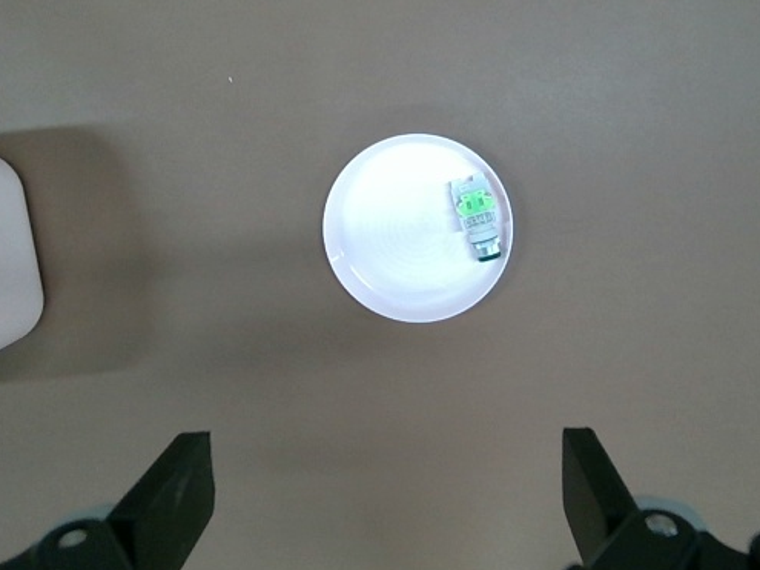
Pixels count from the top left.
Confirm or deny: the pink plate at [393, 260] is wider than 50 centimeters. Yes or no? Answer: No.
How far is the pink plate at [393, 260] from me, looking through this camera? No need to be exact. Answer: 59 centimeters.
